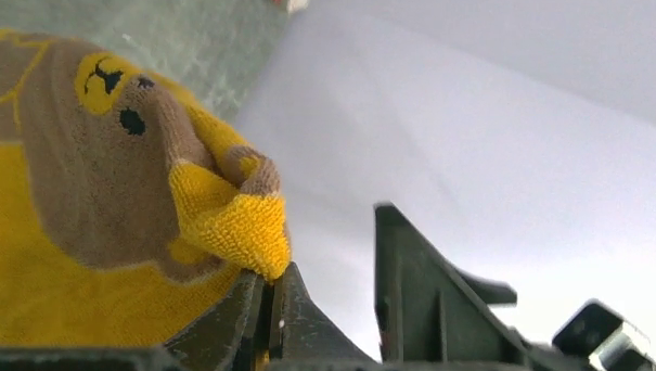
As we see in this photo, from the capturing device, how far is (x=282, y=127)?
71.2 cm

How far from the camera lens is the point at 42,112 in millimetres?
197

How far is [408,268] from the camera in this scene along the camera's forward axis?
0.765 feet

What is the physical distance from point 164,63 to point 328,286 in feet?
1.189

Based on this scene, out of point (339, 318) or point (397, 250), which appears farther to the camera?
point (339, 318)

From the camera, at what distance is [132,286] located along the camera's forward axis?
0.534 ft

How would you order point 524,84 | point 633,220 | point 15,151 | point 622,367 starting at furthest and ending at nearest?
point 524,84
point 633,220
point 622,367
point 15,151

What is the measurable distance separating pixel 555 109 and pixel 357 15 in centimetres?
31.9

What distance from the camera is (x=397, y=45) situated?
72.5 centimetres

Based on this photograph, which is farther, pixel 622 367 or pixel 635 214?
pixel 635 214

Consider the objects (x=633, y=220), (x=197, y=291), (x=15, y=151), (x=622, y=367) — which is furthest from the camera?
(x=633, y=220)

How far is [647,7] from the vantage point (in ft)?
1.653

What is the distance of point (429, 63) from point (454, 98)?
0.214 ft

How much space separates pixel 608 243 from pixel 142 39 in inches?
24.02

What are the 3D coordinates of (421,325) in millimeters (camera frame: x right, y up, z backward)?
(46, -70, -234)

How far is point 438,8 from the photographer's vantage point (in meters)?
0.650

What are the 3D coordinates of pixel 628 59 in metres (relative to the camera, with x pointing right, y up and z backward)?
(0.351, 0.147, -0.582)

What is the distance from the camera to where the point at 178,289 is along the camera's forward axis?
0.152 meters

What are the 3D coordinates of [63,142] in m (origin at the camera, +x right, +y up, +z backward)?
(-0.111, 0.018, -0.189)

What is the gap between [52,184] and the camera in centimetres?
19.2

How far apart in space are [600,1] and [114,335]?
0.567 metres

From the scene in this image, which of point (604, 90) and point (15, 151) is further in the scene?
point (604, 90)

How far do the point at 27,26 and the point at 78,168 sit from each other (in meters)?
0.194
